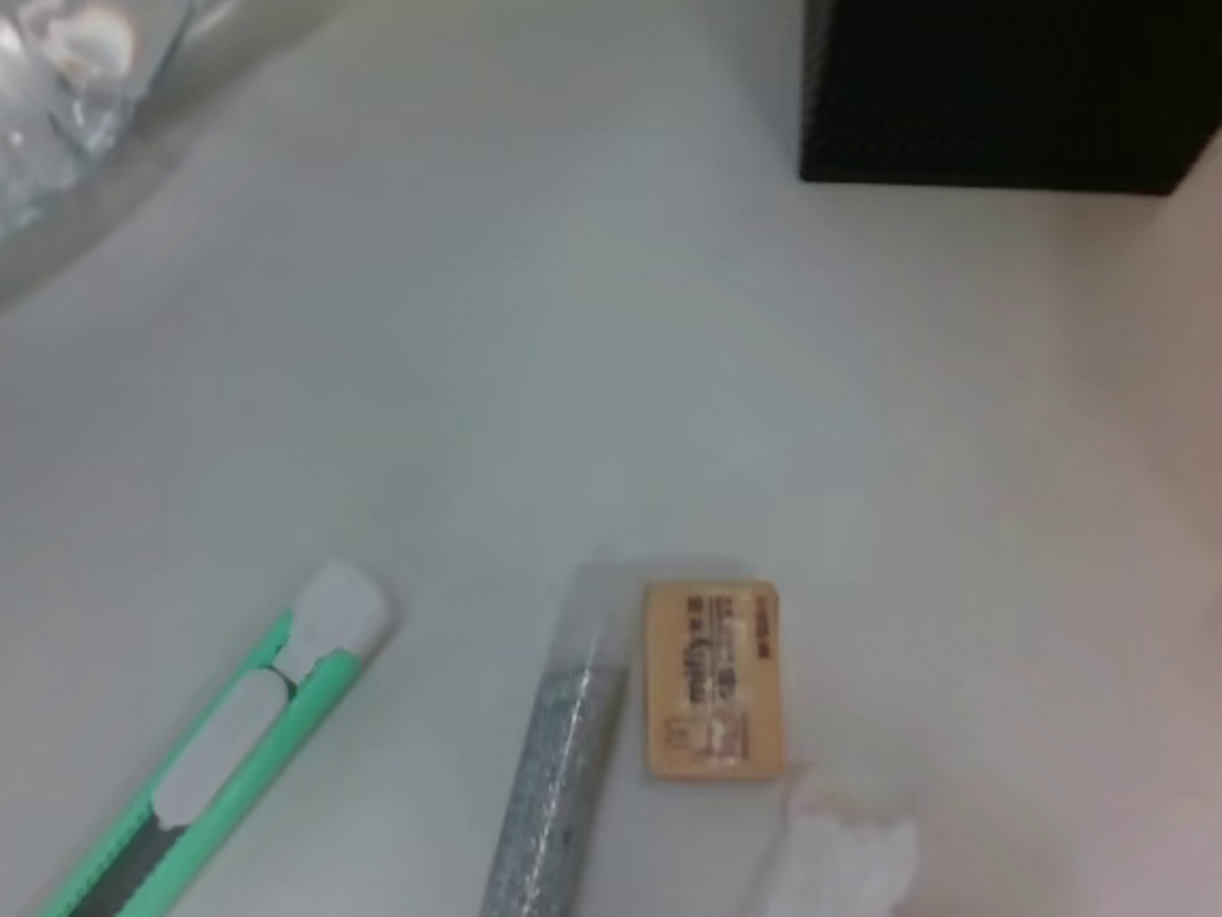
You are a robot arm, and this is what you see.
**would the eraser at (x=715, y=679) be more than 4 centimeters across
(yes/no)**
No.

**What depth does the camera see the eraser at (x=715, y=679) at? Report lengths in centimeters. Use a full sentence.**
The depth of the eraser at (x=715, y=679) is 21.1 centimeters.

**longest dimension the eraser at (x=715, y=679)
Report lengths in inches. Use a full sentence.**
The true length of the eraser at (x=715, y=679), not its pixel size, is 1.3 inches.

